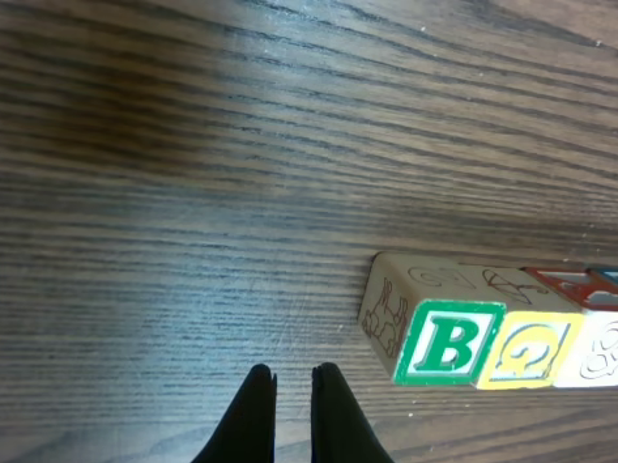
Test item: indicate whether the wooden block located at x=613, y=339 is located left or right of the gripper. right
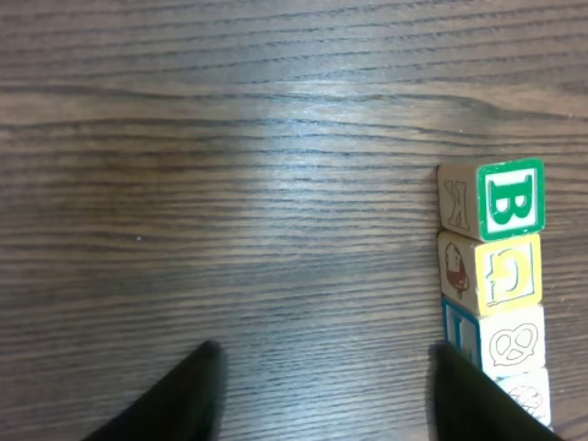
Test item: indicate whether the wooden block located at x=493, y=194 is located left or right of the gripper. right
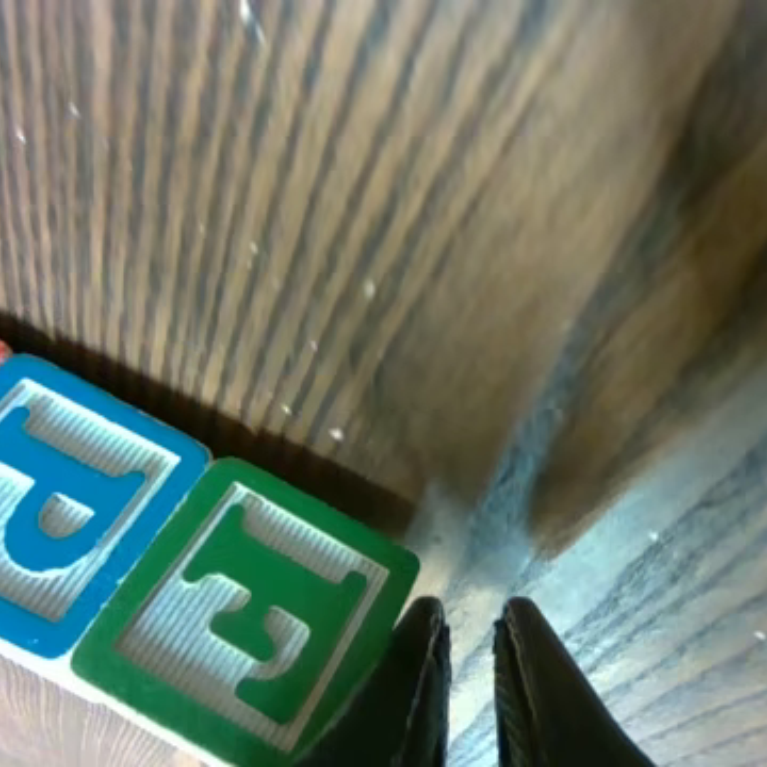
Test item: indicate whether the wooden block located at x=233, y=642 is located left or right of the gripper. left
